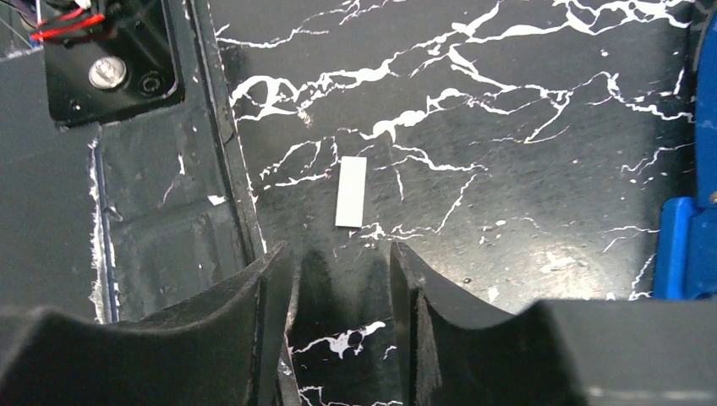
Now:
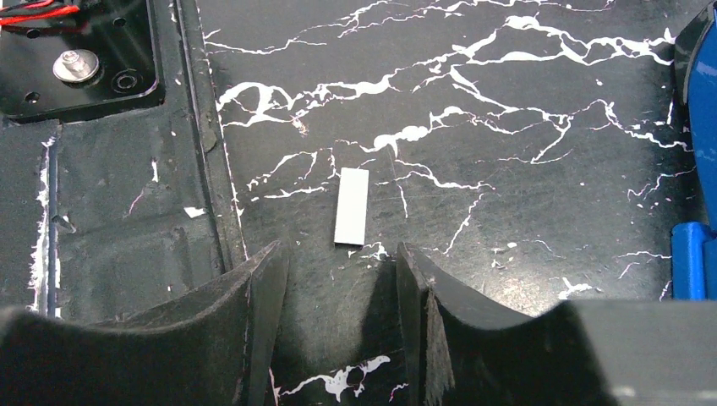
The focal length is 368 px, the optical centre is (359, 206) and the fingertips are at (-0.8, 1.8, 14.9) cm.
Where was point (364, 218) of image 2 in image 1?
[363, 203]
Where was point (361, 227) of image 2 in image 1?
[359, 212]
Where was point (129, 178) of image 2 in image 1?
[161, 171]
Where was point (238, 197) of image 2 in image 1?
[253, 186]
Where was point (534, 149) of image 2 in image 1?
[529, 128]
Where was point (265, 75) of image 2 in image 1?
[273, 68]
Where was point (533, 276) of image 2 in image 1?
[518, 251]
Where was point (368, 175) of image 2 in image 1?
[366, 162]
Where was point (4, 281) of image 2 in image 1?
[73, 262]
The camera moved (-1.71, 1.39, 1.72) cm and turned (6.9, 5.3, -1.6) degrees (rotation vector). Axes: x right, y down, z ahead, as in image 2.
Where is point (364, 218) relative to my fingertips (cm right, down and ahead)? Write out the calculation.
Same point in image 1: (363, 203)
Lens distortion: small
With the camera's turn undone = (363, 203) rotated by (-6.9, -5.3, 1.6) degrees = (328, 247)
Disparity in x = 328 − 364 = -36 px
Pixels from centre = 328 − 359 = -31 px
Depth = (focal length × move right − pixels from centre × move ahead) / disparity = (368 × (-1.71) − (-31) × 1.72) / (-36) = (-629.28 − (-53.32)) / (-36) = -575.96 / (-36) = 16.0 cm
Right of the camera = (x − centre x) × depth / focal length = (364 − 359) × 16.0 / 368 = 0.2 cm
Down from the camera = (y − centre y) × depth / focal length = (218 − 206) × 16.0 / 368 = 0.5 cm
From the fingertips = (right, down, depth) − fingertips = (0.2, 0.5, 16.0) − (-0.8, 1.8, 14.9) = (1.0, -1.3, 1.1) cm
Is that point where the fingertips would close? no
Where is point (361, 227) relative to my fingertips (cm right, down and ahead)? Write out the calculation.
Same point in image 1: (359, 212)
Lens distortion: small
With the camera's turn undone = (359, 212) rotated by (-6.9, -5.3, 1.6) degrees = (324, 256)
Disparity in x = 324 − 361 = -37 px
Pixels from centre = 324 − 359 = -35 px
Depth = (focal length × move right − pixels from centre × move ahead) / disparity = (368 × (-1.71) − (-35) × 1.72) / (-37) = (-629.28 − (-60.2)) / (-37) = -569.08 / (-37) = 15.4 cm
Right of the camera = (x − centre x) × depth / focal length = (361 − 359) × 15.4 / 368 = 0.1 cm
Down from the camera = (y − centre y) × depth / focal length = (227 − 206) × 15.4 / 368 = 0.9 cm
From the fingertips = (right, down, depth) − fingertips = (0.1, 0.9, 15.4) − (-0.8, 1.8, 14.9) = (0.9, -0.9, 0.5) cm
Is that point where the fingertips would close? maybe
